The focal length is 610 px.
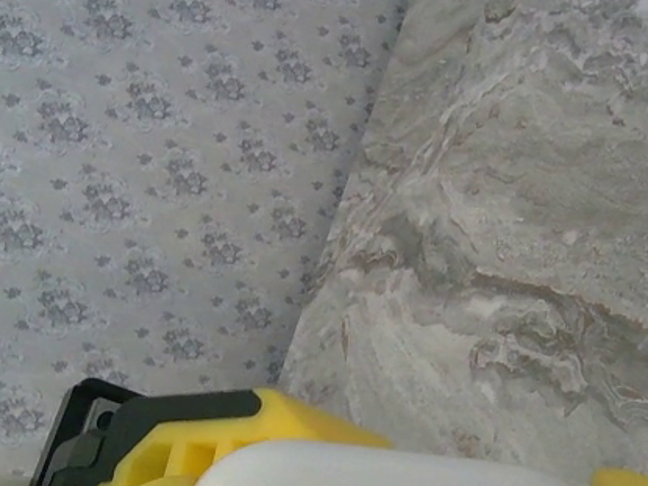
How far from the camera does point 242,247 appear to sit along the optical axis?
0.709 metres

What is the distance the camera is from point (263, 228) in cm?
71.8

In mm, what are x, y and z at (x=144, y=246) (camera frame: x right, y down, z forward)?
(-187, 4, 664)

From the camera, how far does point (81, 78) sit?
2.077ft

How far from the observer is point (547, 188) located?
1.374 feet

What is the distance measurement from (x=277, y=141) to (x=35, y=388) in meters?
0.361

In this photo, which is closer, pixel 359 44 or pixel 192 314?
pixel 192 314

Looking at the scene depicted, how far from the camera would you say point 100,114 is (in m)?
0.642

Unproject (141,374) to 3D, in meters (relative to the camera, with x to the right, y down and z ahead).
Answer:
(-0.193, 0.141, 0.666)

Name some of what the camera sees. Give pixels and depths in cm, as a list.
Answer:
- patterned wall [89, 138]: 63.8 cm
- grey-veined table [589, 185]: 38.5 cm

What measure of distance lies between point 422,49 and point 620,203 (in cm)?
37.5

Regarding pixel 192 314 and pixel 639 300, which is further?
pixel 192 314

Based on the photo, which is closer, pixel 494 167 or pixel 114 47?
pixel 494 167

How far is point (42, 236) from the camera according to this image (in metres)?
0.623

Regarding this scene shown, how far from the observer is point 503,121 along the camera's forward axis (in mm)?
493

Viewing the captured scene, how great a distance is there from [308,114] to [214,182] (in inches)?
5.46

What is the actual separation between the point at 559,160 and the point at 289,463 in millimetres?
390

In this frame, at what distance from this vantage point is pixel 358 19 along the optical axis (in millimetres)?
755
